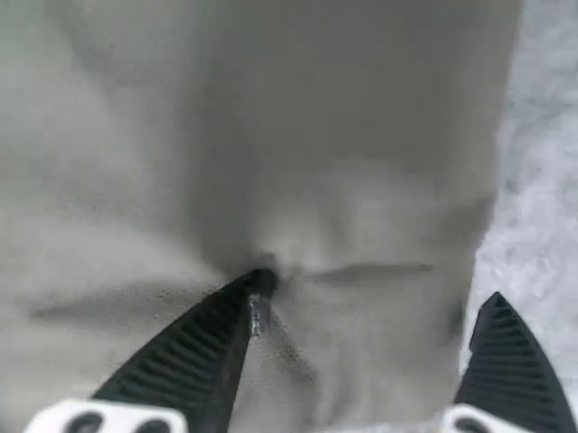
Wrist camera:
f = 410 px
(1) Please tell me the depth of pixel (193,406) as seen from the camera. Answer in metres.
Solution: 0.081
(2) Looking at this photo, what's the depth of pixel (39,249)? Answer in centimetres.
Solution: 11.7
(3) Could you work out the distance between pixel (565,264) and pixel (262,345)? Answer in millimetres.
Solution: 108
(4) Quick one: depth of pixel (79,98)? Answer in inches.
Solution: 3.8
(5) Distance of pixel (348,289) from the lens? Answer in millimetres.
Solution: 132
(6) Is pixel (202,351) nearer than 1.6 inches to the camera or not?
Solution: nope
